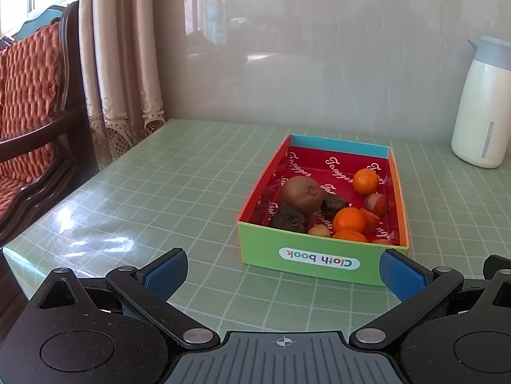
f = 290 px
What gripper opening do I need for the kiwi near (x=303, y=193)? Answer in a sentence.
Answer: From the image, the width of the kiwi near (x=303, y=193) is estimated at 50 millimeters.
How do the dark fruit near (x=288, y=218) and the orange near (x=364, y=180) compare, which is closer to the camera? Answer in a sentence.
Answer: Of the dark fruit near (x=288, y=218) and the orange near (x=364, y=180), the lower depth value goes to the dark fruit.
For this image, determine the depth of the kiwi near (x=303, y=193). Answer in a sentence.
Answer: Measured from the camera, the kiwi near (x=303, y=193) is 331 millimeters away.
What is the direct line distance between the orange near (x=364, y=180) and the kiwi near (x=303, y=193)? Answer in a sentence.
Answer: The distance from the orange near (x=364, y=180) to the kiwi near (x=303, y=193) is 111 millimeters.
